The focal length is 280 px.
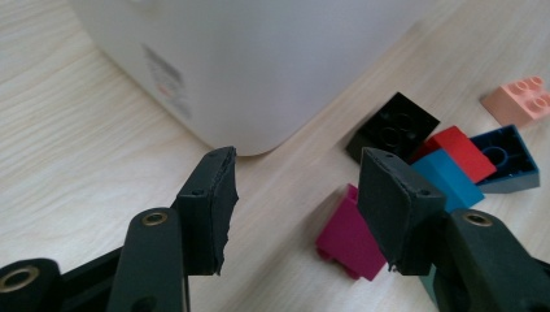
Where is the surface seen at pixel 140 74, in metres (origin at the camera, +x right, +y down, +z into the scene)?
(-0.074, -0.045, 0.154)

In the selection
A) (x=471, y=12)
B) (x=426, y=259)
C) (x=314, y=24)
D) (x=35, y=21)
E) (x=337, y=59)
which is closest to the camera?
(x=426, y=259)

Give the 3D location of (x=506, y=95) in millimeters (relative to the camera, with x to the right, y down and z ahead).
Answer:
(164, -43, 198)

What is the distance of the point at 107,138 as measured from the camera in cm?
16.5

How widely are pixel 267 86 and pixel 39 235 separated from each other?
132 mm

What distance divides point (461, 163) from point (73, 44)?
0.258 meters

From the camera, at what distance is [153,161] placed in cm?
16.1

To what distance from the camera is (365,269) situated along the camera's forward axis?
132mm

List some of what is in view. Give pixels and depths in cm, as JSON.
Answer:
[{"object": "magenta brick", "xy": [350, 237], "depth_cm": 13.2}]

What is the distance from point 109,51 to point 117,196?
0.286ft

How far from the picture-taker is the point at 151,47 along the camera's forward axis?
119 mm

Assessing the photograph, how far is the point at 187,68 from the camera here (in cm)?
10.8

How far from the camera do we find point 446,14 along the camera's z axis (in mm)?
271

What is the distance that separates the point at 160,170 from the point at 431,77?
0.699 ft

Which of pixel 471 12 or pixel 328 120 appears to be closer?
pixel 328 120

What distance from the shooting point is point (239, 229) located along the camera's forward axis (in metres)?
0.148

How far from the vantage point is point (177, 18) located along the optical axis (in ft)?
0.301

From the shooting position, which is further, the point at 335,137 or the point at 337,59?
the point at 335,137
